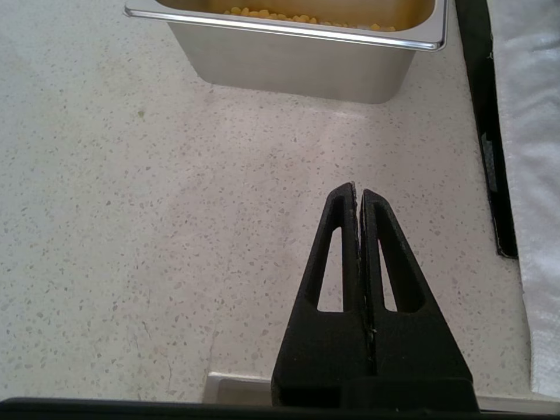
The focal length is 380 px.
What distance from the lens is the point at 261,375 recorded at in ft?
0.80

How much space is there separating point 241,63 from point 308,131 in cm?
7.9

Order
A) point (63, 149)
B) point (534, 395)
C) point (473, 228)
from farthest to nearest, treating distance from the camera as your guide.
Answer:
1. point (63, 149)
2. point (473, 228)
3. point (534, 395)

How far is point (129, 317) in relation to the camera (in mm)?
270

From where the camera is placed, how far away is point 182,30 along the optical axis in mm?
299

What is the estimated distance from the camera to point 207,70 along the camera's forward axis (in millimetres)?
342

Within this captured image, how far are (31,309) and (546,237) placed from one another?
37.5 centimetres

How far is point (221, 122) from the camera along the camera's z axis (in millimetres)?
341

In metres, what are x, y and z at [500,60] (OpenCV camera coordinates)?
(0.214, -0.146, 0.348)

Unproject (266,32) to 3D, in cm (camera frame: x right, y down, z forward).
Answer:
(-0.9, -12.6, 27.1)

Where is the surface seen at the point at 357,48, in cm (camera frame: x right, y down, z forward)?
(5.7, -11.9, 27.5)

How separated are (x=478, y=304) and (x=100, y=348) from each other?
0.847 feet

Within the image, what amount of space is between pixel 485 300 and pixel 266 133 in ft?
0.71

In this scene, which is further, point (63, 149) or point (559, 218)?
point (63, 149)

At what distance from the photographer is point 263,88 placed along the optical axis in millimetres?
351

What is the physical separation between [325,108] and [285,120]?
0.04 metres

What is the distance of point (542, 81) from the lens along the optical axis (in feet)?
1.07

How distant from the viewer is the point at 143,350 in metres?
0.26

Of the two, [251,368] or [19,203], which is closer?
[251,368]

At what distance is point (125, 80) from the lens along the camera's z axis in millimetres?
375

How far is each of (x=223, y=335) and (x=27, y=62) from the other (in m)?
0.34

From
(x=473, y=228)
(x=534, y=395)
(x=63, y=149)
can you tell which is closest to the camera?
(x=534, y=395)

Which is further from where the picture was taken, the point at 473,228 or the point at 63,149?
the point at 63,149
